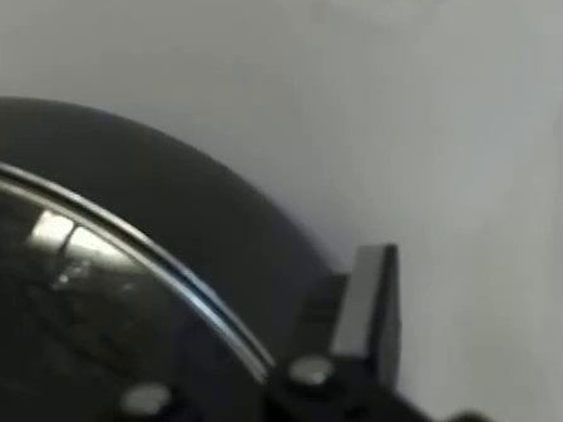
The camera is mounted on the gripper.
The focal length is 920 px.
viewer distance to the spot at (4,391)	34.8 cm
the spot at (531,281) distance from lens	31.1 cm
the spot at (419,149) depth (from camera)	31.0 cm
